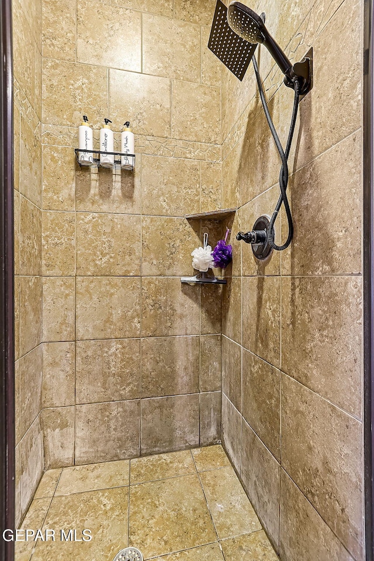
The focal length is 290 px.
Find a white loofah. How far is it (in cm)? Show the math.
Position in the image: (203, 257)
Opposite edges: (201, 272), (205, 234)
Apparent span = sqrt((205 - 201)^2 + (272 - 234)^2) = 38 px
True span: about 19.8 cm
Distance from the camera = focal length * true span / apparent span = 290 * 19.8 / 38 = 151.1 cm
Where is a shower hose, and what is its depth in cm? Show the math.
Position in the image: (284, 163)
Opposite edges: (254, 56), (284, 249)
Apparent span = sqrt((284 - 254)^2 + (249 - 56)^2) = 195 px
True span: about 62.8 cm
Distance from the camera = focal length * true span / apparent span = 290 * 62.8 / 195 = 93.4 cm
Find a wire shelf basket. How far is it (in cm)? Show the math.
Position in the image: (110, 156)
Opposite edges: (75, 155), (134, 162)
Apparent span = sqrt((134 - 75)^2 + (162 - 155)^2) = 59 px
True span: about 29.2 cm
Distance from the camera = focal length * true span / apparent span = 290 * 29.2 / 59 = 143.5 cm
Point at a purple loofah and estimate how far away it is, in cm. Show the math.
Position in the image: (222, 253)
Opposite edges: (220, 268), (227, 229)
Apparent span = sqrt((227 - 220)^2 + (268 - 229)^2) = 40 px
True span: about 19.7 cm
Distance from the camera = focal length * true span / apparent span = 290 * 19.7 / 40 = 142.8 cm
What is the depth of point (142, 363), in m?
1.509
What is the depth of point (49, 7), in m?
1.372
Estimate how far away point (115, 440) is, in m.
1.475
